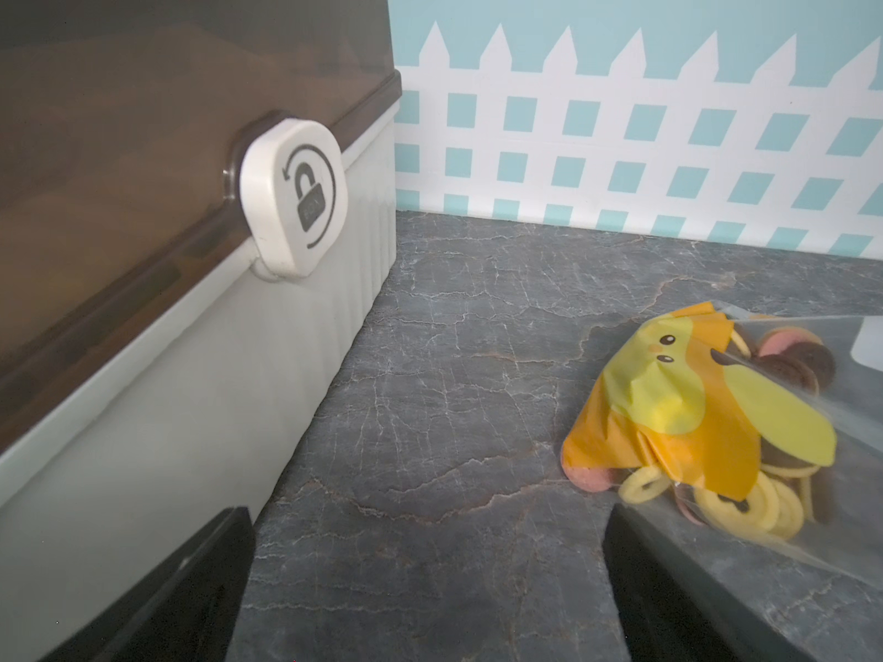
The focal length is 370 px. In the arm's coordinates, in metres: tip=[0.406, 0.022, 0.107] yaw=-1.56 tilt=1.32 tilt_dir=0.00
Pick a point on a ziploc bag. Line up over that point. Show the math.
Ziploc bag: pixel (778, 423)
Spot straight below the gripper: (421, 627)
Error right in the image ≈ 0.151 m
Error up in the image ≈ 0.051 m
Image right, in the arm's axes = (cos(yaw), sin(yaw)) = (cos(-1.56), sin(-1.56)) = (0.011, -1.000)
Image up, in the arm's axes = (-sin(yaw), cos(yaw)) = (1.000, 0.011)
Move = error right * image right + error up * image up = 0.151 * (0.011, -1.000) + 0.051 * (1.000, 0.011) = (0.053, -0.150) m
Target = tip + move = (0.406, 0.022) + (0.053, -0.150) = (0.459, -0.128) m
Distance to move = sqrt(0.053^2 + (-0.150)^2) = 0.159 m
Lined up already (within 0.02 m)? 0.159 >= 0.02, so no
